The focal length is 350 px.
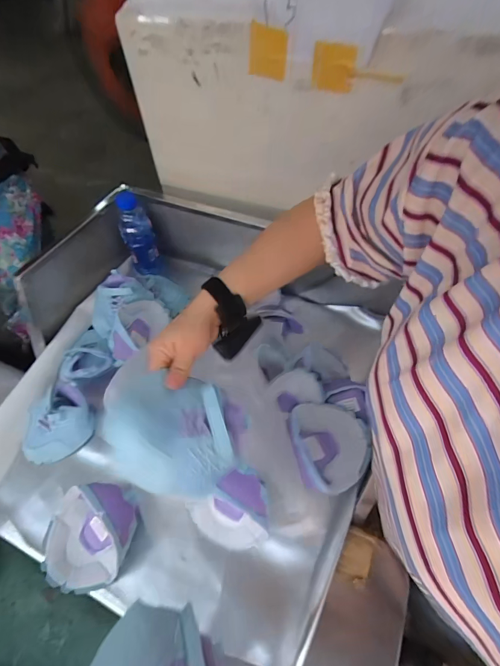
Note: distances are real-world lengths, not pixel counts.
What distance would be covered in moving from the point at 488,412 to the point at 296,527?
1.159 feet

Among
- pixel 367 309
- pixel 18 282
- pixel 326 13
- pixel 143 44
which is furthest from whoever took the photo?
pixel 367 309

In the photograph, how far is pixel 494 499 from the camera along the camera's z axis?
206mm

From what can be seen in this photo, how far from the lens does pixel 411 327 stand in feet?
0.913

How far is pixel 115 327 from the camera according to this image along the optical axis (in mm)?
680

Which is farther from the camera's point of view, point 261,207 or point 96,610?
point 261,207

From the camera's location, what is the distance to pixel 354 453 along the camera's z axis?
0.541 m

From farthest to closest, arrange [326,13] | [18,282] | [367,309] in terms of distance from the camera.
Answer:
[367,309], [18,282], [326,13]

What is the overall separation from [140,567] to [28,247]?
72.7cm

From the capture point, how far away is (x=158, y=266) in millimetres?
875

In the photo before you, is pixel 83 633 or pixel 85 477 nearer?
pixel 83 633

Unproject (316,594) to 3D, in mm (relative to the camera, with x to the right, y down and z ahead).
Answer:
(94, 369, 492)

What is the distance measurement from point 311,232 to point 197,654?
1.469 ft

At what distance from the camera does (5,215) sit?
0.795 m

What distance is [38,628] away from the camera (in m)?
0.521

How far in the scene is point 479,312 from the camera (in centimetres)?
22.6

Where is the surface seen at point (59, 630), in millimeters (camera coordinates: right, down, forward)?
(-282, 440, 515)

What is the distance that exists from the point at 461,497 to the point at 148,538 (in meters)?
0.498

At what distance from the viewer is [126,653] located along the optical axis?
286 mm

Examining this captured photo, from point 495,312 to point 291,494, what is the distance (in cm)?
38.0

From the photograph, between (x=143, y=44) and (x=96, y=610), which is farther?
(x=143, y=44)

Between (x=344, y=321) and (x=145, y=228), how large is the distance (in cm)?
49.8

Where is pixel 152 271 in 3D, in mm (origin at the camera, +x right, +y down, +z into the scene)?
(-242, -152, 867)
